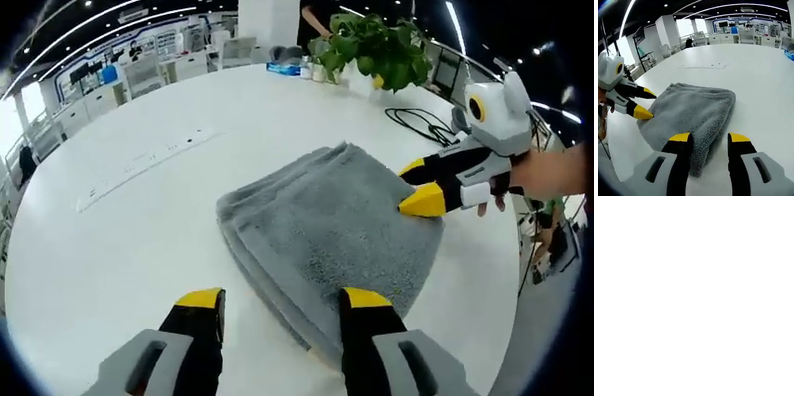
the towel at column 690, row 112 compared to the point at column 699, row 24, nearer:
The towel at column 690, row 112.
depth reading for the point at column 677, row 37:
12 feet.
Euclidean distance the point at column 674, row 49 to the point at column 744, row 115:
13 feet.
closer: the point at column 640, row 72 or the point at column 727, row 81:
The point at column 727, row 81.
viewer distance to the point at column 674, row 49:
11 feet.
